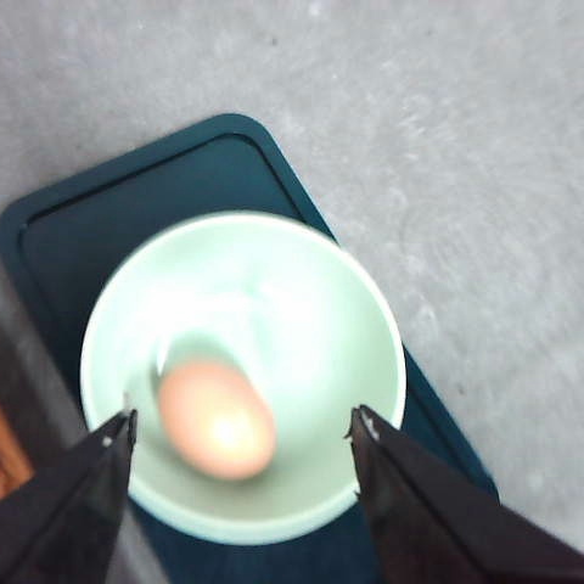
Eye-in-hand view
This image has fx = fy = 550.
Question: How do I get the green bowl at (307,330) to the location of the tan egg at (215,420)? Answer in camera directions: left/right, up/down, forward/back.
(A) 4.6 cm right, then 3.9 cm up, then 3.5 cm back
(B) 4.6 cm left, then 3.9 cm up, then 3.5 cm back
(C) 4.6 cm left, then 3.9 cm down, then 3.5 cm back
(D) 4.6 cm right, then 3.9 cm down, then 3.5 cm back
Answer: C

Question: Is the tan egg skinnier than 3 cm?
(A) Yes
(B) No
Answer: B

